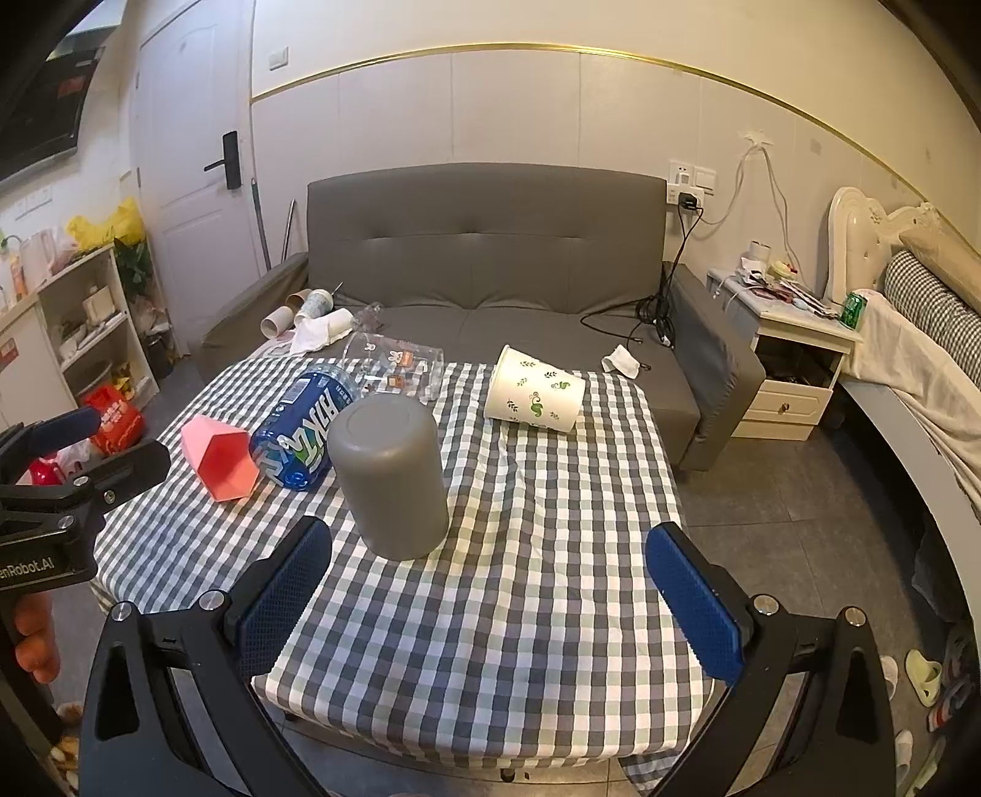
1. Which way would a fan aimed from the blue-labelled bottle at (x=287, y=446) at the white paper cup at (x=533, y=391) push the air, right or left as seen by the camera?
right
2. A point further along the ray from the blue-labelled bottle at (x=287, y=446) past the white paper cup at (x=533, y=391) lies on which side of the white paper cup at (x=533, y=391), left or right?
right
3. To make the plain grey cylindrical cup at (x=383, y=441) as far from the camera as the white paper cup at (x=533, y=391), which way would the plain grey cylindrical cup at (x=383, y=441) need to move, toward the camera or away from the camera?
away from the camera
